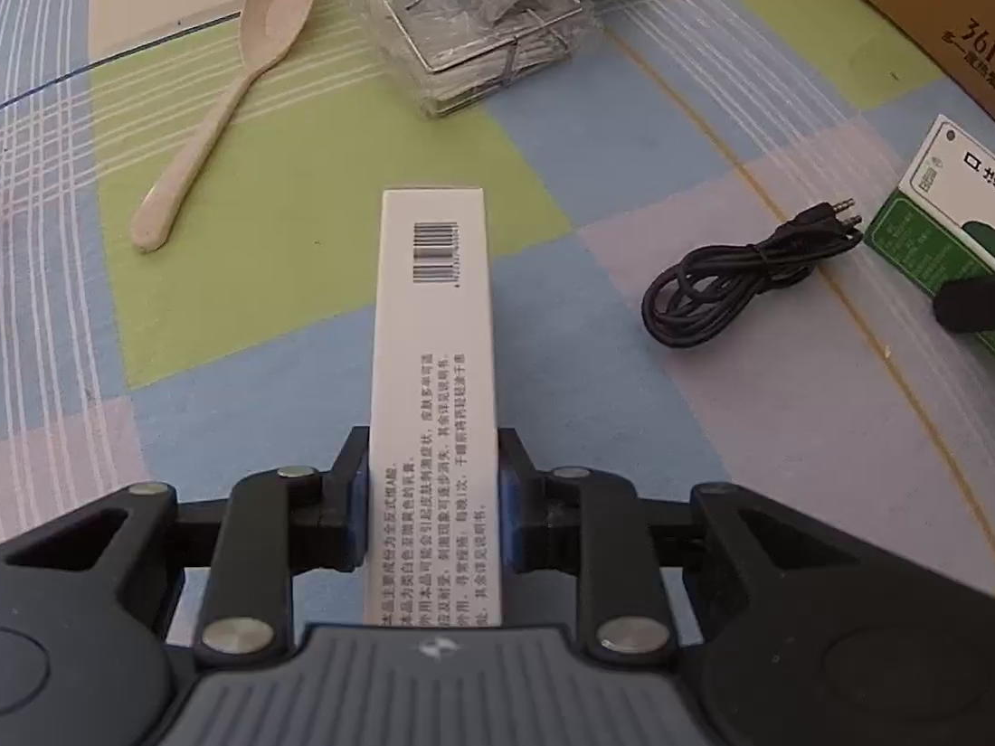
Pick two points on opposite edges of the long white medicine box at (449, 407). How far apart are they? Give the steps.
Real size ≈ 2.5 cm
Edge pixels: (371, 407), (496, 407)
Size in pixels = 496 − 371 = 125 px
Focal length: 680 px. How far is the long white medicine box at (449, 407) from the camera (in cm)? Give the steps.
Distance from the camera = focal length × real size / size in pixels = 680 × 2.5 / 125 = 13.6 cm
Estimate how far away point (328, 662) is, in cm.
5.7
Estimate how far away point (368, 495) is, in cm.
12.2
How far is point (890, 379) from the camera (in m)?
0.174
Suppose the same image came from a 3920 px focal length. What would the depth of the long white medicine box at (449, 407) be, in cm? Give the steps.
Distance from the camera = focal length × real size / size in pixels = 3920 × 2.5 / 125 = 78.4 cm
